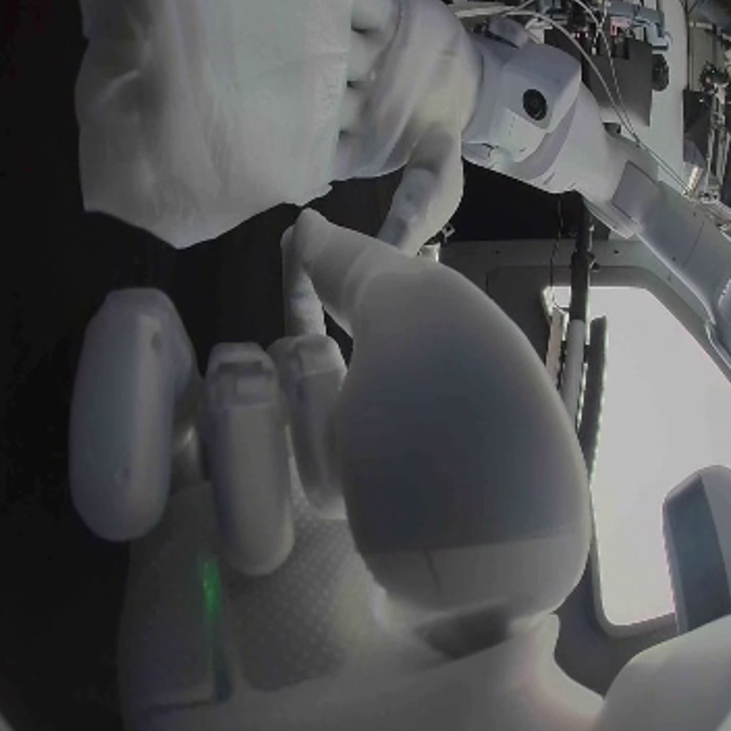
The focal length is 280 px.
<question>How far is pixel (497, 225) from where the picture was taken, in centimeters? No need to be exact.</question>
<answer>256 cm.</answer>
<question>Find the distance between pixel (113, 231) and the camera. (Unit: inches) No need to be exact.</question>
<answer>13 in.</answer>
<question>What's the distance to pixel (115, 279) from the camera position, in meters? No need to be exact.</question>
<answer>0.35 m.</answer>
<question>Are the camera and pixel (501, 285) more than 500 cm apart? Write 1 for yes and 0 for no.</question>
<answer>0</answer>
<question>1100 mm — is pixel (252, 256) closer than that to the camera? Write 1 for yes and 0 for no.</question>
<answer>1</answer>
